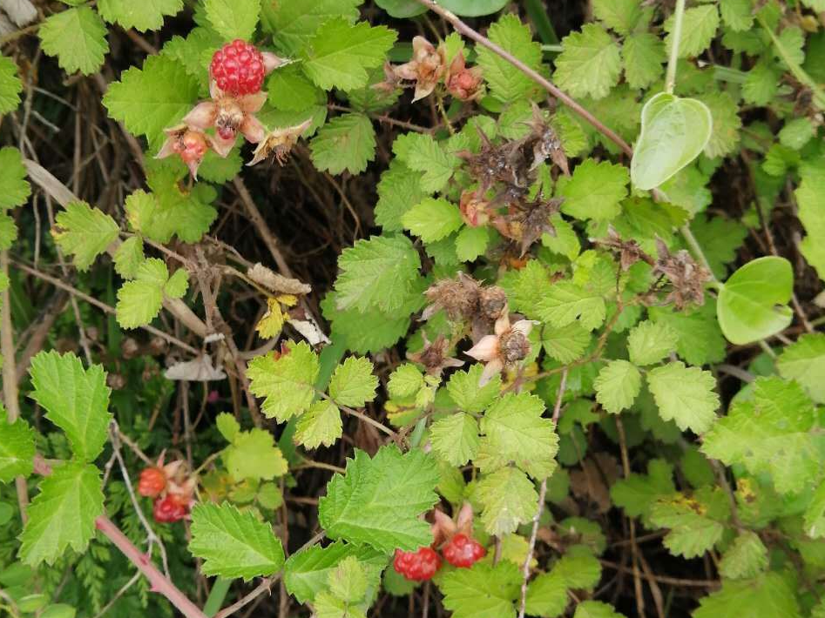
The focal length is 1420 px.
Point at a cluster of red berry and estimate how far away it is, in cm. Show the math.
Position in the image: (442, 547)
Opposite edges: (399, 572), (470, 531)
Span in the image = sqrt((470 - 399)**2 + (572 - 531)**2) = 82 px
True span ~ 1.8 cm
Distance from the camera = focal length * true span / span in the image = 1420 * 1.8 / 82 = 31.2 cm
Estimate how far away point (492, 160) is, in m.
0.297
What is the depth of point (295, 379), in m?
0.293
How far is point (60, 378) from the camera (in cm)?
28.3
